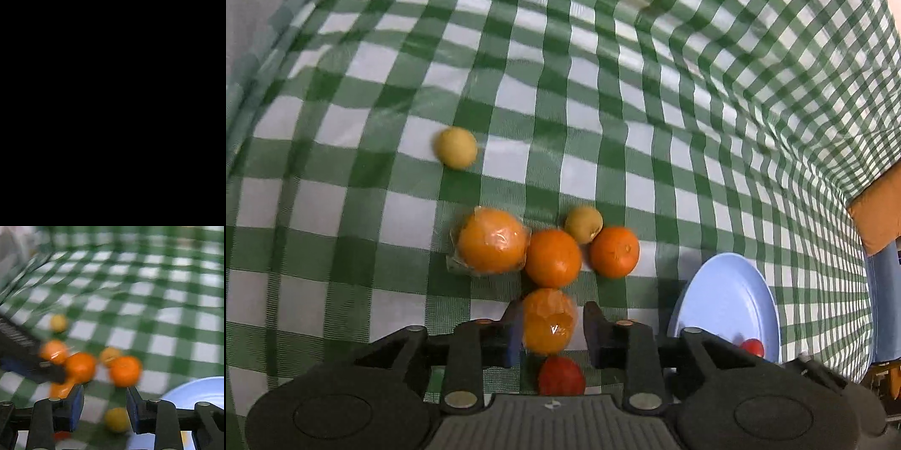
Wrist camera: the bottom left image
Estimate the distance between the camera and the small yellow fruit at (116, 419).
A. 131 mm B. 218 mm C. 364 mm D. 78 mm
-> B. 218 mm
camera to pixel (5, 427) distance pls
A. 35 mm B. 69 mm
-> B. 69 mm
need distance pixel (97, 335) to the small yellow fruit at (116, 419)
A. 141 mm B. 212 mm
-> A. 141 mm
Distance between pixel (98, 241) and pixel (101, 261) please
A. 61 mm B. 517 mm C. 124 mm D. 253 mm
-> A. 61 mm
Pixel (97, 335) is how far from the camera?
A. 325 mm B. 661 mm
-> A. 325 mm
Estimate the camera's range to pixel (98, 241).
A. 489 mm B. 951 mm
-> A. 489 mm
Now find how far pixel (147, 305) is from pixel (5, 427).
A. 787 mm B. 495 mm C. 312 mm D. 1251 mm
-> C. 312 mm
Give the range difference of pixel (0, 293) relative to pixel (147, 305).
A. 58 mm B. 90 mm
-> A. 58 mm
